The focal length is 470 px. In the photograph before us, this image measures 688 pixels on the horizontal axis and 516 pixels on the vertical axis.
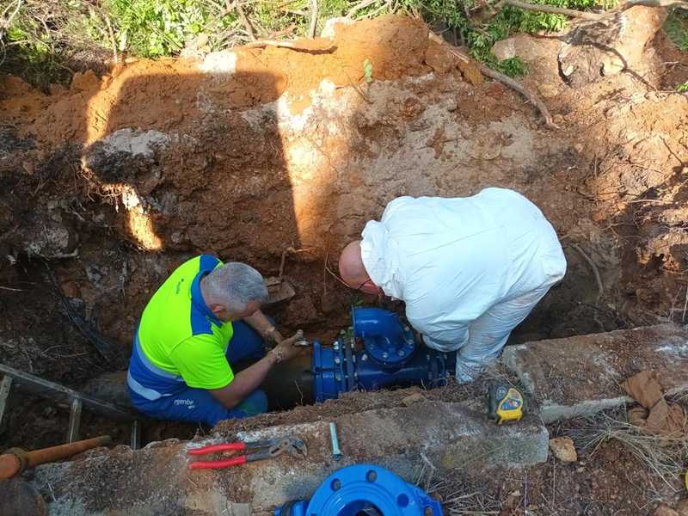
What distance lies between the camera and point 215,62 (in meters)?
3.63

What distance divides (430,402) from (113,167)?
2600 mm

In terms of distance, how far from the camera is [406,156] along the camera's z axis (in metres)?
3.50

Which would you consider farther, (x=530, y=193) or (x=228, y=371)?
(x=530, y=193)

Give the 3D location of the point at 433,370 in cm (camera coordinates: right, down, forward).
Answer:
(57, 71, 299)

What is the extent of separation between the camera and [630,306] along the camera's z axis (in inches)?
120

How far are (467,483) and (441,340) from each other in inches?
29.8

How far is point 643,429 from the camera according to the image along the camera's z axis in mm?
2092

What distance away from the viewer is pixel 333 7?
3889 millimetres

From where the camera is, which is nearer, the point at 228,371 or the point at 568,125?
the point at 228,371

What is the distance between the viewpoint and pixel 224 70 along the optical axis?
3605mm

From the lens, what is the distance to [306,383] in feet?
11.3

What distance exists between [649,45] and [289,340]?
4.10 metres

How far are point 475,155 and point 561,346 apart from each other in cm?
162

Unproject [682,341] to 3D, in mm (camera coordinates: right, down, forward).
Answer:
(1712, 424, 2389)

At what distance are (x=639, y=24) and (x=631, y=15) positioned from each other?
0.11 meters

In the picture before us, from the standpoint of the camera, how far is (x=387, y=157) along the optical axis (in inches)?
138

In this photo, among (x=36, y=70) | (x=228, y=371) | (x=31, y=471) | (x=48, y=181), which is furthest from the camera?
(x=36, y=70)

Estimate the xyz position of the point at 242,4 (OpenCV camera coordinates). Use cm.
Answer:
(-85, -211, 393)

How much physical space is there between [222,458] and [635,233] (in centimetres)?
295

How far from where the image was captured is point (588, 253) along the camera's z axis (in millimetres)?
3287

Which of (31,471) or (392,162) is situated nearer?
(31,471)

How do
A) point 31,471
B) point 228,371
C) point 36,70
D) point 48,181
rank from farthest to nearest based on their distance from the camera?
point 36,70 > point 48,181 > point 228,371 > point 31,471
